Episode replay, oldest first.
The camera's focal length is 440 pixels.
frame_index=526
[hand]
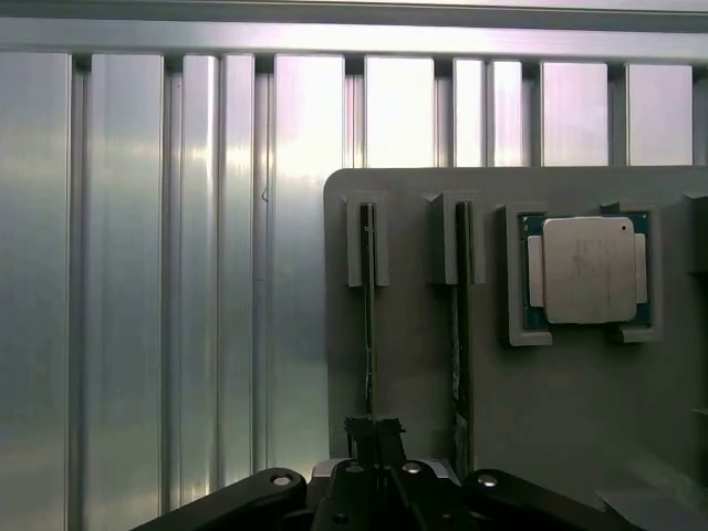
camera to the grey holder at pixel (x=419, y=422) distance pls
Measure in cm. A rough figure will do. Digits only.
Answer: 18
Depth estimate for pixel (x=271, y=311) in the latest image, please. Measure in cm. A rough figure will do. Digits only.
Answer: 19
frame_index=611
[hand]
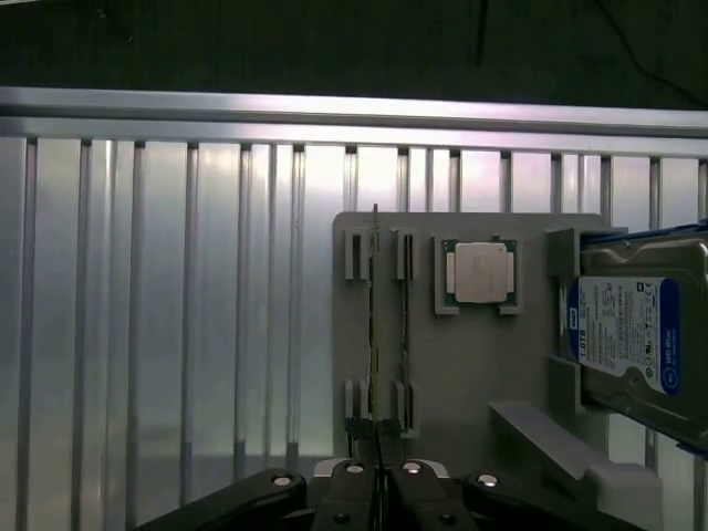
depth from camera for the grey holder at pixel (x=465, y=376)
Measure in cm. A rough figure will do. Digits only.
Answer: 32
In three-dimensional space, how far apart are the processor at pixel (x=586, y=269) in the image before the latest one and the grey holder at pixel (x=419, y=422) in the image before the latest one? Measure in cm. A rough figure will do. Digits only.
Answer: 9
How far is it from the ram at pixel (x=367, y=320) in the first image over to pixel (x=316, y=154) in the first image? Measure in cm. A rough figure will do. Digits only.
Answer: 8
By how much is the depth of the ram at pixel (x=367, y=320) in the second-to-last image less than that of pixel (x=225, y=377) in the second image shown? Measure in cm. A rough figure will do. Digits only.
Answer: 15
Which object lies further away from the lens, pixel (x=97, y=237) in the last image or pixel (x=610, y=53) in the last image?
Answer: pixel (x=610, y=53) in the last image
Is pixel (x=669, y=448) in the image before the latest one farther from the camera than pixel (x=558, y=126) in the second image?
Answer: No
